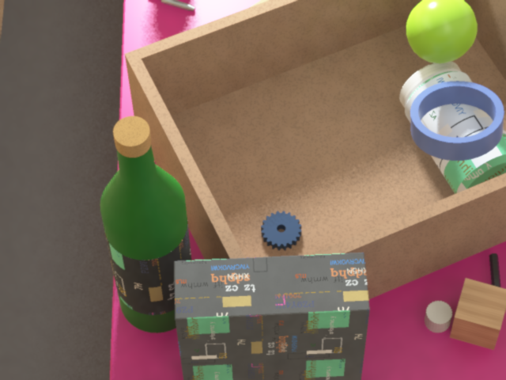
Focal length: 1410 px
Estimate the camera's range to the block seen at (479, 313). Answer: 1.35 metres.
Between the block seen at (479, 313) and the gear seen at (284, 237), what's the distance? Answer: 0.22 metres.
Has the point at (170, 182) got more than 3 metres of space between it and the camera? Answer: No.
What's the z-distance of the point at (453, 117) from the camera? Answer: 1.43 metres.
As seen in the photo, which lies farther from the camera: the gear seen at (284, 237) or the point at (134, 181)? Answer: The gear seen at (284, 237).
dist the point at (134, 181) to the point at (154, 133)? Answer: 0.25 metres.
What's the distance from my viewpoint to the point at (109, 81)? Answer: 2.67 metres.
